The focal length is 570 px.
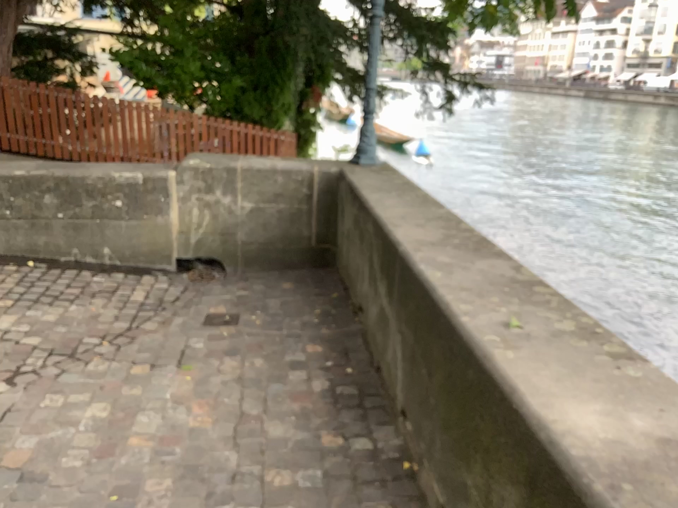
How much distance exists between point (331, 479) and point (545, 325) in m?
0.94

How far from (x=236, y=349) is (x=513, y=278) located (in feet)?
5.16

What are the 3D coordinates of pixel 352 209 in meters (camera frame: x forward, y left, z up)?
(3.57, -0.12, 0.28)

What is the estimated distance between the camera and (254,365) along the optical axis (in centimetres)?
285

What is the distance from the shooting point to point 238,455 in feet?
7.05

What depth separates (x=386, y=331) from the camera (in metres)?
2.62

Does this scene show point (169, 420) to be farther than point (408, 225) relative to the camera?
No

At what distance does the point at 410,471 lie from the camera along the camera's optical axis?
209 cm

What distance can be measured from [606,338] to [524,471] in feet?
1.86

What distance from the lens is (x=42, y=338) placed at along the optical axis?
3016 millimetres

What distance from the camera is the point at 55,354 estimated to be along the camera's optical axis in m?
2.86

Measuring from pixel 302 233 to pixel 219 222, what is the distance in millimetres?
620

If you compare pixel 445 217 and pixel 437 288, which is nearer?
pixel 437 288

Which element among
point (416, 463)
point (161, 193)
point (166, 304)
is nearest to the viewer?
point (416, 463)

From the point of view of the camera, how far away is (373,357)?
2.96 m

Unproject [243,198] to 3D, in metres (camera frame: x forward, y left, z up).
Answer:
(4.23, 0.67, 0.41)

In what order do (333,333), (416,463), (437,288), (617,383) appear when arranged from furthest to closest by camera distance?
1. (333,333)
2. (416,463)
3. (437,288)
4. (617,383)

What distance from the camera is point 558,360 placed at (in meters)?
1.47

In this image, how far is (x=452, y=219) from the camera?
2916 mm

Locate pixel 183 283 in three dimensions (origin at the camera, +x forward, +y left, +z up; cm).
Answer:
(404, 107, -20)

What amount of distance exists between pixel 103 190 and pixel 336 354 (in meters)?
2.20

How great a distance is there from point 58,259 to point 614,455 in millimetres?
3991

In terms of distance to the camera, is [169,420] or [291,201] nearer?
[169,420]
